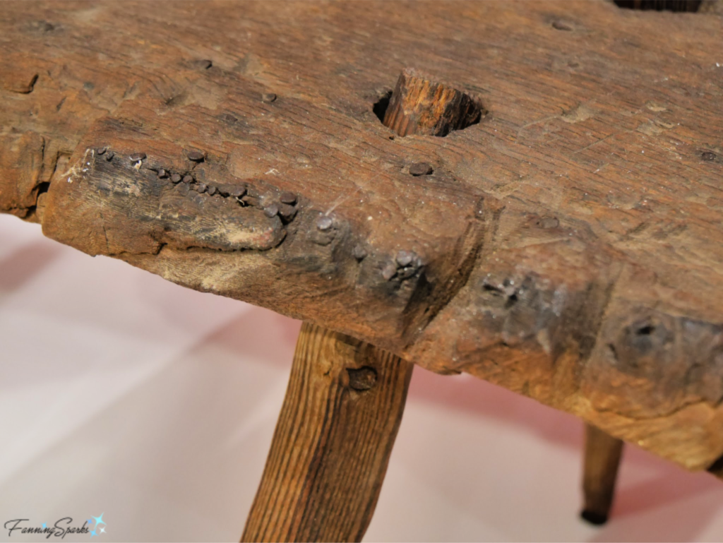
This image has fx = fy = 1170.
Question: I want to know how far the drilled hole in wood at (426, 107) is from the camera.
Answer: The depth is 45.9 cm.

